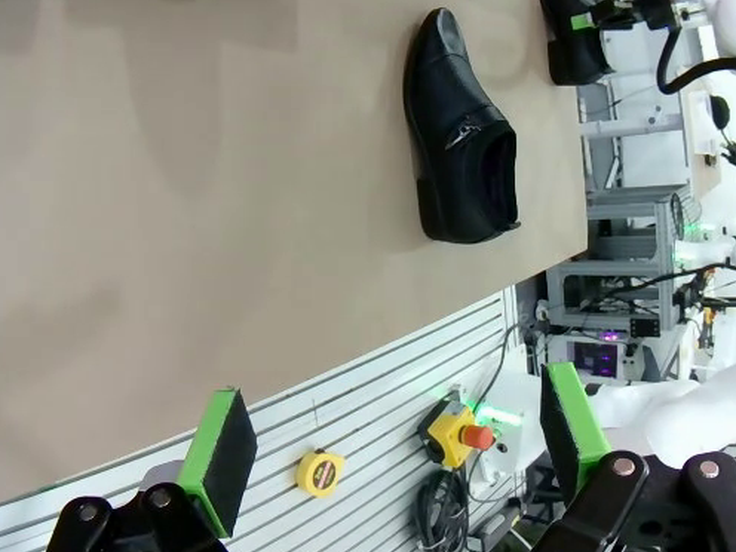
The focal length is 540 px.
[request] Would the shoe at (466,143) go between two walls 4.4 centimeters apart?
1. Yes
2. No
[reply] 2
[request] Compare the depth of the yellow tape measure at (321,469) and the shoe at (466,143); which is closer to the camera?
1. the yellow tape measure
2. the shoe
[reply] 2
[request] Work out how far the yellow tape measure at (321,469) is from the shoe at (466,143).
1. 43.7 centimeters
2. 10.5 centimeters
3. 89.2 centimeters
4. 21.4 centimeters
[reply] 1
